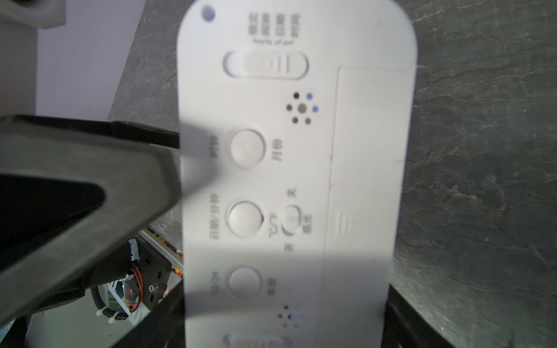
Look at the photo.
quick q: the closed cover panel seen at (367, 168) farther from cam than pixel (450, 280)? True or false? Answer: False.
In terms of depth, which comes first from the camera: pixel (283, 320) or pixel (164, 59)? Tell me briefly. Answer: Pixel (283, 320) is in front.
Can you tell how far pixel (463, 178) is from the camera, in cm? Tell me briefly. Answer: Approximately 16.8cm.
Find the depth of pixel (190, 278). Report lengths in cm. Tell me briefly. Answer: Estimated at 7.0cm.
